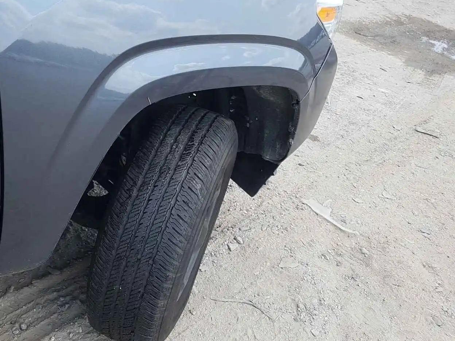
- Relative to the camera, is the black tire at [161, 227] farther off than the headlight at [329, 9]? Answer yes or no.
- No
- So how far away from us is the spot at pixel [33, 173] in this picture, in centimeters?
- Roughly 150.9 cm
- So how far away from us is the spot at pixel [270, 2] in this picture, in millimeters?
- Roughly 1810 mm
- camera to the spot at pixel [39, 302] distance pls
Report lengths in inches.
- Roughly 88.3 in
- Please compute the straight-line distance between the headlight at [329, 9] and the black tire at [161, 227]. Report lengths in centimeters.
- Roughly 98.2 cm
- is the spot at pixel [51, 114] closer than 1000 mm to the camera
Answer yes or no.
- No
